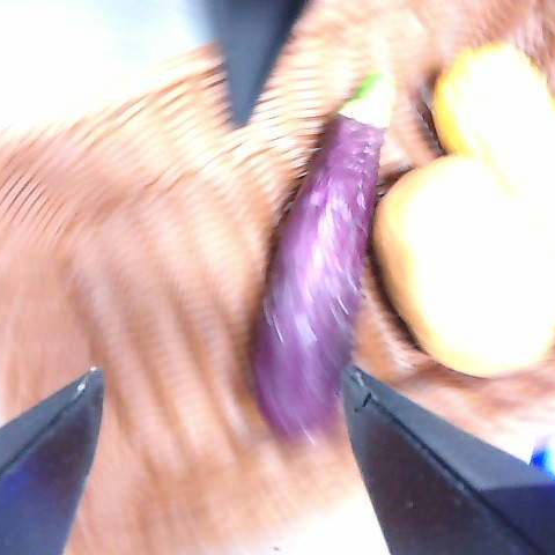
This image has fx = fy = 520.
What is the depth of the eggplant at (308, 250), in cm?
21.6
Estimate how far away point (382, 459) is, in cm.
9.1
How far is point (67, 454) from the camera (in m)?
0.090
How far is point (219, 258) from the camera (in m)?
0.235
